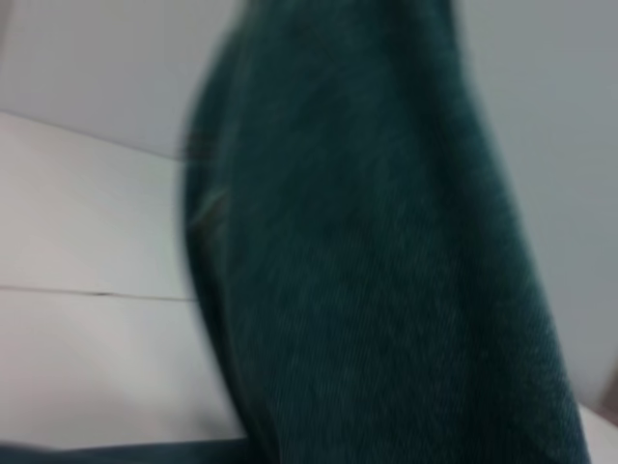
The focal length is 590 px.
Input: How far away does the surface at (84,33) sit from the point where this was shot in mm?
Output: about 909 mm
Input: Could you tell me how far apart the surface at (109,367) and the surface at (488,43) really are in mm?
Output: about 669 mm
Input: From the surface at (84,33), how far is the surface at (523,88) in mm?
Output: about 645 mm
Input: Is the surface at (109,367) out past 100 mm from the camera? True or false?
Output: true
Input: For the log: distance between the surface at (564,325) and the surface at (115,217) in mm?
Output: about 519 mm
Input: What's the depth of the surface at (115,217) in this frame in mm?
Output: about 601 mm
